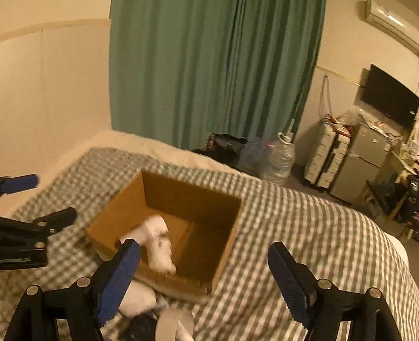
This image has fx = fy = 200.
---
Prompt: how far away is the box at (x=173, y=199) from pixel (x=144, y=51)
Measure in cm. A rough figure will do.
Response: Around 99 cm.

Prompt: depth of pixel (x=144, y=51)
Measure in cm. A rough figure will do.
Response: Around 97 cm.

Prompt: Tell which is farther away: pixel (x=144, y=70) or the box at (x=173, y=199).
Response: Pixel (x=144, y=70).

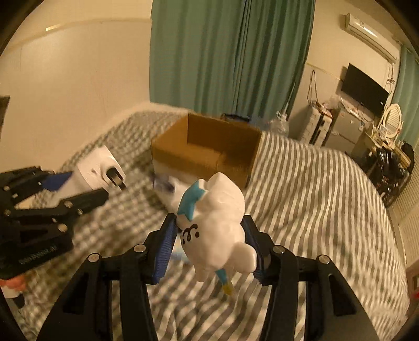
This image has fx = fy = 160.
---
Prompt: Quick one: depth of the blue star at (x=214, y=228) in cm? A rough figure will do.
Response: Around 8 cm.

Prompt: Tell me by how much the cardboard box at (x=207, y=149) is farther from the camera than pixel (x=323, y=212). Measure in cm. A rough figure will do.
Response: Around 21 cm.

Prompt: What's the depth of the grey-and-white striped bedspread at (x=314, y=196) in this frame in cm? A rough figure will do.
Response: Around 32 cm.

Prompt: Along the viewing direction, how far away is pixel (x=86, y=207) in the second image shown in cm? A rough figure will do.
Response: Around 11 cm.

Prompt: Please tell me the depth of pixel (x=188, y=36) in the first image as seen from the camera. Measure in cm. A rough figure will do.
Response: Around 122 cm.

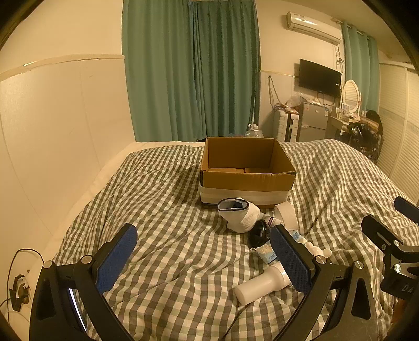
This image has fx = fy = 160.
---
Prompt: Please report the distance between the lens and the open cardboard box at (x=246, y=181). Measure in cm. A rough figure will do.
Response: Around 33 cm.

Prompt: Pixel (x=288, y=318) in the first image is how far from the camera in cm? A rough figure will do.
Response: Around 23 cm.

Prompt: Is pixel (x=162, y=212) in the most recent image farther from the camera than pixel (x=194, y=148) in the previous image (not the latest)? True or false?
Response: False.

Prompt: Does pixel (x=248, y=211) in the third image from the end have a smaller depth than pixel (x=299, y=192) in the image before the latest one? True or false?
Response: False.

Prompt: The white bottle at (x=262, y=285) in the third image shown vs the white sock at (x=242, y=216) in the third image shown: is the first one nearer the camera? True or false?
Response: True.

